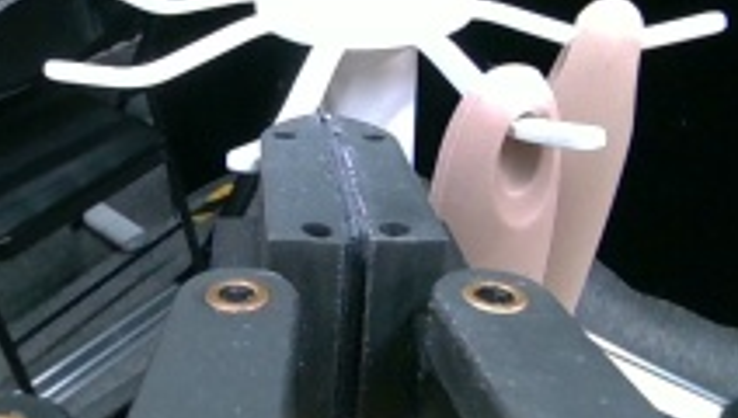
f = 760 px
checking depth order, pixel (736, 43) or pixel (92, 99) nearer the camera? Answer in a sentence. -> Between pixel (736, 43) and pixel (92, 99), the one that comes first in depth is pixel (736, 43).
what depth is pixel (12, 228) at
Round it. Answer in a sentence. -> The distance from the camera to pixel (12, 228) comes out to 109 cm.
Does pixel (193, 402) or pixel (610, 301) sit farther from the camera? Answer in a sentence. -> Comparing pixel (193, 402) with pixel (610, 301), the object at greater depth is pixel (610, 301).
camera to pixel (415, 311) distance pls
Round it. Answer in a sentence. -> From where the picture was taken, pixel (415, 311) is about 9 cm away.
Depth estimate for pixel (520, 367), please. Round it. Answer in a sentence. -> The estimated depth of pixel (520, 367) from the camera is 7 cm.
Find the real distance, not the image one, between pixel (610, 301) and pixel (92, 99). Round it. Answer in a sentence. -> The distance from pixel (610, 301) to pixel (92, 99) is 106 cm.
What's the as-the-crow-flies distance from pixel (415, 311) to pixel (520, 367)? Round it. Answer in a sentence. -> The distance from pixel (415, 311) to pixel (520, 367) is 2 cm.
